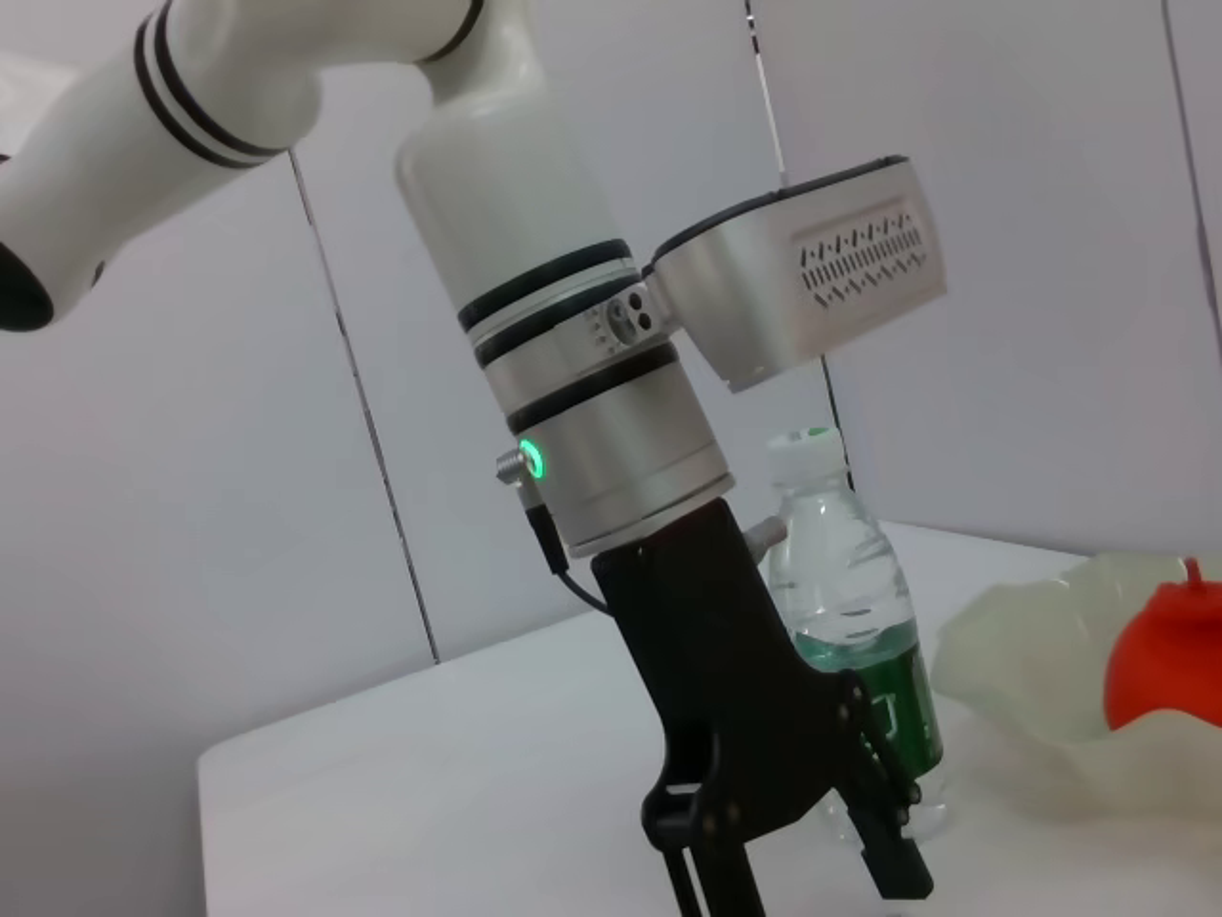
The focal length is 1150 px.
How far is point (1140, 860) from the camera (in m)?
0.443
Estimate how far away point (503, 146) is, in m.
0.338
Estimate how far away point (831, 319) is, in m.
0.331
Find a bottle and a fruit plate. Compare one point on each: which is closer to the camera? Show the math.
Bottle: at (837, 583), depth: about 48.1 cm
Fruit plate: at (1024, 654), depth: about 57.9 cm
Compare the depths: 48.1 < 57.9
Closer: bottle
